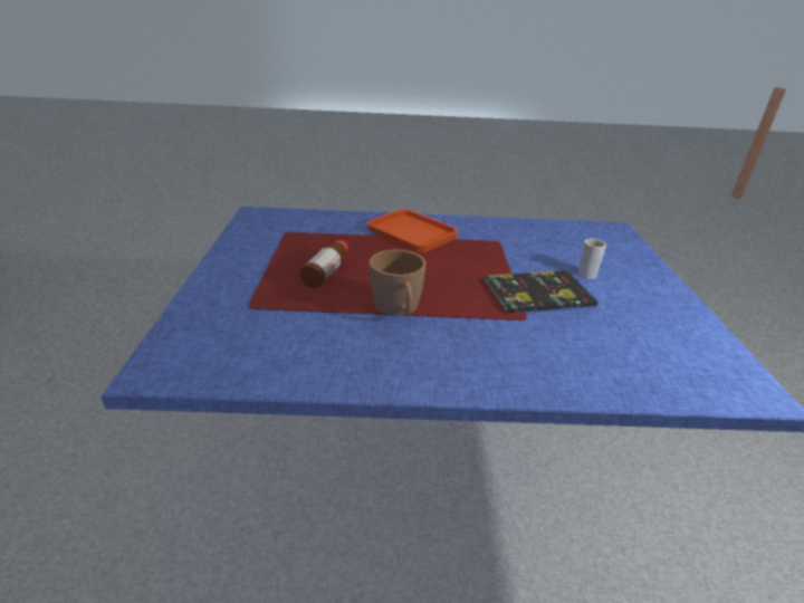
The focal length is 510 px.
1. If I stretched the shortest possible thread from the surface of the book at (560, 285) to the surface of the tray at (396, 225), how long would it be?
0.16 metres
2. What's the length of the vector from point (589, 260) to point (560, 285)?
0.09 metres
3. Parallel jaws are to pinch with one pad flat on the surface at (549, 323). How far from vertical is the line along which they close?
0 degrees
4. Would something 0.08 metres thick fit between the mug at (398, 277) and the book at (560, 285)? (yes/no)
Yes
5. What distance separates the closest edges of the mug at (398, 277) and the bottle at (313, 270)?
0.10 metres
